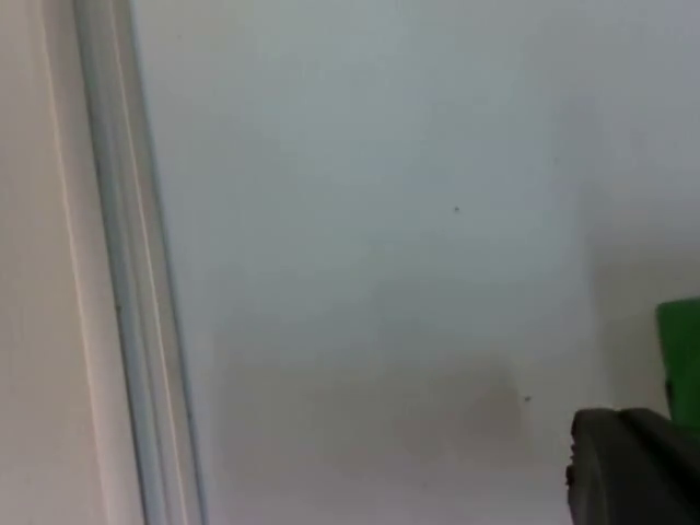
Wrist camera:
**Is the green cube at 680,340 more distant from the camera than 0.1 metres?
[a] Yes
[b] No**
[a]

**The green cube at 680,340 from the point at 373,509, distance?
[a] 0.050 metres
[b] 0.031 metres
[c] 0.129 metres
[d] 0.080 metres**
[d]

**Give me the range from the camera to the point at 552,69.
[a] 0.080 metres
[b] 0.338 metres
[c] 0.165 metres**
[c]

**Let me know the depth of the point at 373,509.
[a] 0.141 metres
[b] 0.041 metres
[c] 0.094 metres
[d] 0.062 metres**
[a]

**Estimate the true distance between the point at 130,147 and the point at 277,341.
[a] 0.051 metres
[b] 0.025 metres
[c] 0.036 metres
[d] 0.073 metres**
[a]

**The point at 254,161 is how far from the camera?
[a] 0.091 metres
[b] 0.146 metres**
[b]

